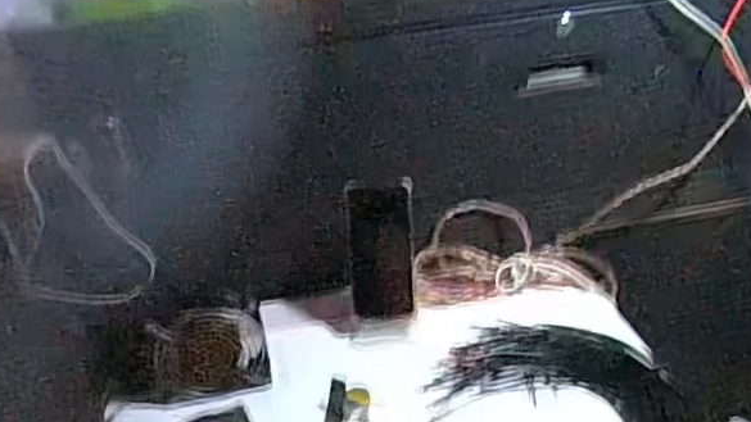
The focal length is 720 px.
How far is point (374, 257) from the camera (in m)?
0.865
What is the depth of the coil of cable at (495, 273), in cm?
91.8
